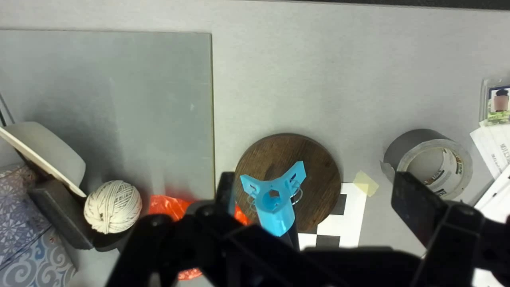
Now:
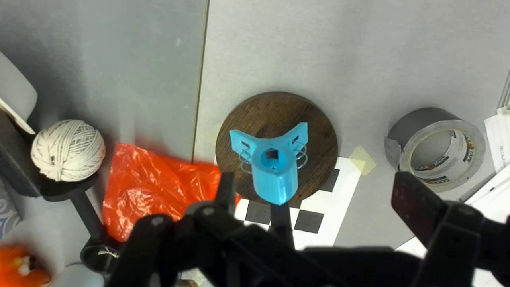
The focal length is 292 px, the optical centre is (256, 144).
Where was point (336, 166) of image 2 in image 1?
[342, 191]
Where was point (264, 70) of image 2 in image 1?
[265, 118]
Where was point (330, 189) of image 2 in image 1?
[342, 213]
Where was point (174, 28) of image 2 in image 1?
[187, 96]
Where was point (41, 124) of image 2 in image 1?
[89, 187]
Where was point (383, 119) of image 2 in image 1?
[376, 145]
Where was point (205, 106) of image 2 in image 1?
[220, 154]
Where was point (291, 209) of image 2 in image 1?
[306, 235]
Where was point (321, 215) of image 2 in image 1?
[337, 238]
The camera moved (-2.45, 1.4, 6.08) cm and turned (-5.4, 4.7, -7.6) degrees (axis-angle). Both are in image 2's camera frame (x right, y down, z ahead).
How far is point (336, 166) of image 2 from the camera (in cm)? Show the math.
Same point in image 1: (342, 191)
Lens distortion: small
Without the rotation = (342, 191) rotated by (5.4, -4.7, 7.6) degrees = (311, 172)
Shift in x = 311 − 336 = -25 px
Pixels from centre = 311 − 256 = 55 px
Depth = (focal length × move right − pixels from centre × move ahead) / shift = (292 × (-2.45) − 55 × 6.08) / (-25) = (-715.4 − 334.4) / (-25) = -1049.8 / (-25) = 42.0 cm
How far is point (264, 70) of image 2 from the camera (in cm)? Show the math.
Same point in image 1: (265, 118)
Lens distortion: small
Without the rotation = (265, 118) rotated by (5.4, -4.7, 7.6) degrees = (246, 90)
Shift in y = 90 − 70 = 20 px
Pixels from centre = 90 − 144 = -54 px
Depth = (focal length × move down − pixels from centre × move ahead) / shift = (292 × 1.4 − (-54) × 6.08) / 20 = (408.8 − (-328.32)) / 20 = 737.12 / 20 = 36.9 cm
